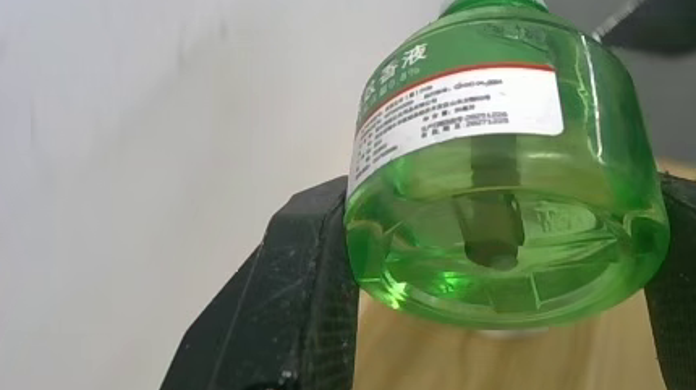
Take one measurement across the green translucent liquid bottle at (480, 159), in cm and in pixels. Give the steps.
Real span ≈ 3.8 cm
Edge pixels: (351, 189), (641, 123)
Apparent span = √((641 − 351)² + (189 − 123)²) = 297 px
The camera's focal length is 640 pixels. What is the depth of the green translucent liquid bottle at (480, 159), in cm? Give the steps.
Distance from the camera = focal length × real span / apparent span = 640 × 3.8 / 297 = 8.2 cm
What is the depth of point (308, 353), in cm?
6.2
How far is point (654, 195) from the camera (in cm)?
7.8
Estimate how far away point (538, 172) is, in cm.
7.1
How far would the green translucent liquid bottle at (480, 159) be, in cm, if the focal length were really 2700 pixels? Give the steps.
Distance from the camera = focal length × real span / apparent span = 2700 × 3.8 / 297 = 34.5 cm
